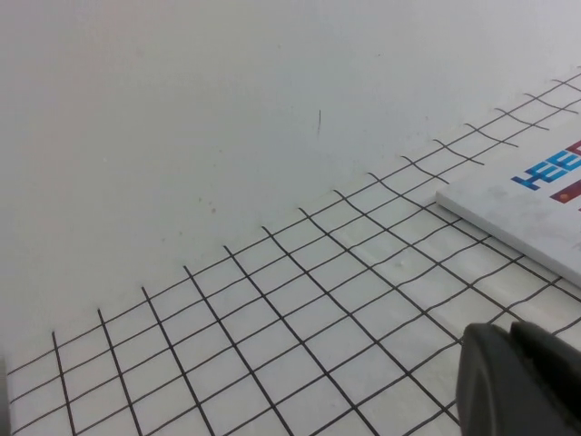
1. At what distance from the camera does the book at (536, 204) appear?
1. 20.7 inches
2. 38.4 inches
1
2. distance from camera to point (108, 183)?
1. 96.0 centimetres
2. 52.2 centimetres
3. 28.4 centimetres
2
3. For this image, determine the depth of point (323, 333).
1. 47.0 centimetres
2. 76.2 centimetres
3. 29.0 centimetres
1
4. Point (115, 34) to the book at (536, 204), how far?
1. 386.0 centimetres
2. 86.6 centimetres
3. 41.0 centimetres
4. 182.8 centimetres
3
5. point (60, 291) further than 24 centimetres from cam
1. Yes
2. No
1
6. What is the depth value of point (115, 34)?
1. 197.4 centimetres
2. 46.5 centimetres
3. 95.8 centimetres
2
